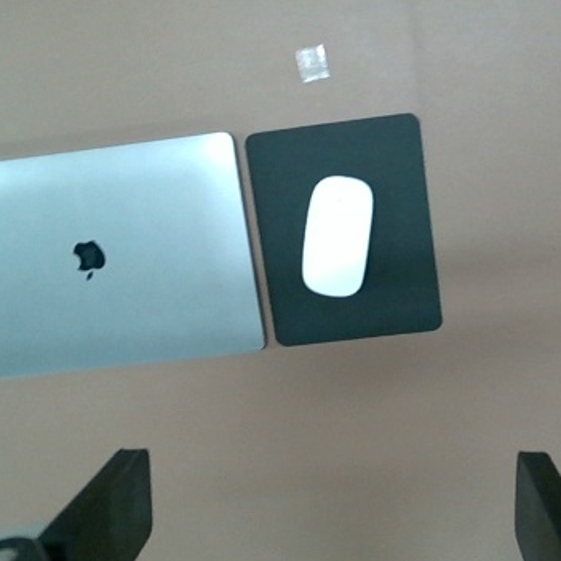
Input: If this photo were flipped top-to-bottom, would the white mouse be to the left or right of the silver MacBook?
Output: Right.
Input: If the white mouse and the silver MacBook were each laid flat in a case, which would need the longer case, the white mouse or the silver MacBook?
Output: The silver MacBook.
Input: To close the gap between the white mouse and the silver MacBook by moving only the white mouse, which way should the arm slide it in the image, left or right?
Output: Left.
